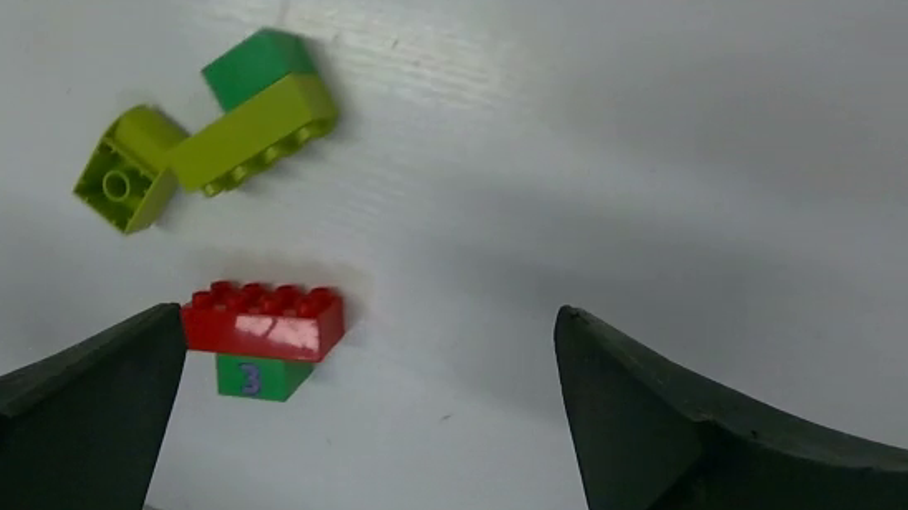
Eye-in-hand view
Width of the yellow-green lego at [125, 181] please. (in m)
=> 0.037
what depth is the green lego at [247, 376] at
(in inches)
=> 10.8
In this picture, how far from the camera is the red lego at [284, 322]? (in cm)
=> 26.2
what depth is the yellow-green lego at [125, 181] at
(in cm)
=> 29.1
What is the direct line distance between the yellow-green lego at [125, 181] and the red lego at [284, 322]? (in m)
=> 0.101
